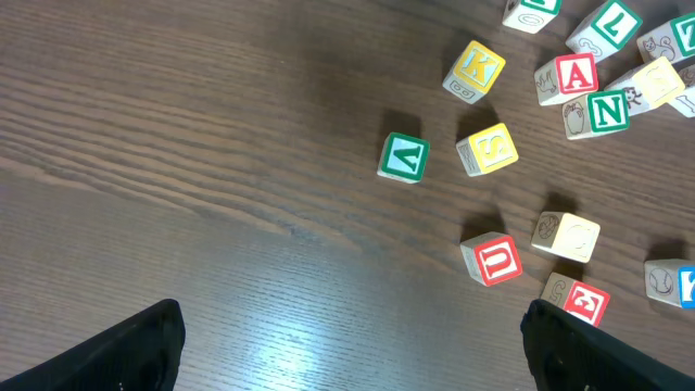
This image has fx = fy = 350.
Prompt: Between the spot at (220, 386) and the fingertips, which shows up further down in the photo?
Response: the spot at (220, 386)

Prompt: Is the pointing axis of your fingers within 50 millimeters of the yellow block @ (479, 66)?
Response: no

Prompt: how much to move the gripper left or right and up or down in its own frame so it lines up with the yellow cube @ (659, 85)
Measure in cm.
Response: right 23.1 centimeters, then up 3.2 centimeters

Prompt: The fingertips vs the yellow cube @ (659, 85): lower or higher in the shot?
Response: lower

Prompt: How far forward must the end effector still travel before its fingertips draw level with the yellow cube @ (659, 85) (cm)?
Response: approx. 20.0 centimeters

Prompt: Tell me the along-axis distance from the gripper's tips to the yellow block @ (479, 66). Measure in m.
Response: approx. 0.204 meters

